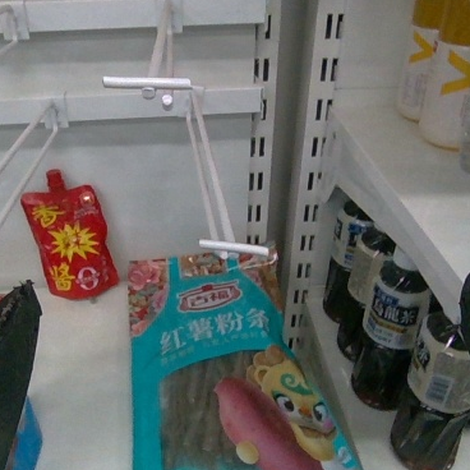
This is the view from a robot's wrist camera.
<question>Is the gripper going to be short of the noodle packet @ <233, 383> even after moving 32 centimeters in the direction it points? (Y/N)</question>
<answer>N.</answer>
<question>Am I supposed to move up or down in my camera frame to point at the noodle packet @ <233, 383>?</question>
<answer>Down.</answer>
